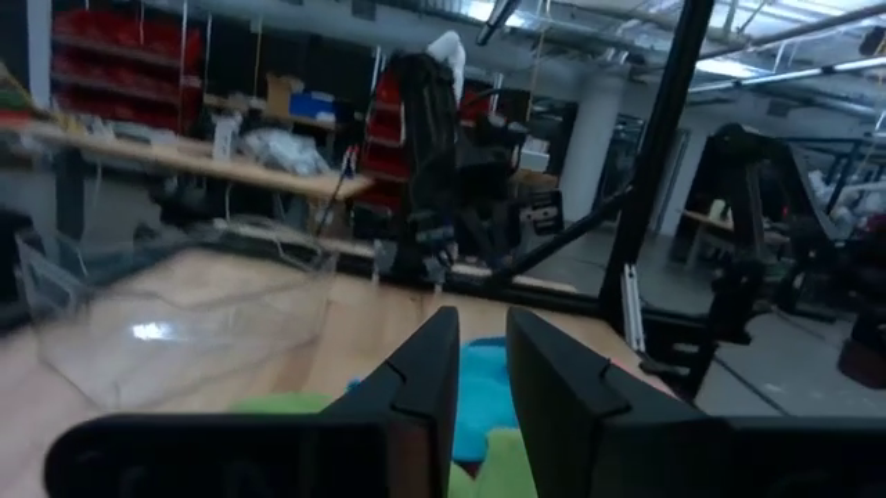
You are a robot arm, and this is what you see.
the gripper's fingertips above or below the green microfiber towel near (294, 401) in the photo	above
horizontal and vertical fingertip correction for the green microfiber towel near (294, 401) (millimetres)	left 130 / down 174
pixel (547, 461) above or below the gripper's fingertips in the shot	below
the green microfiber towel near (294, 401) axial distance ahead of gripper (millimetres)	192
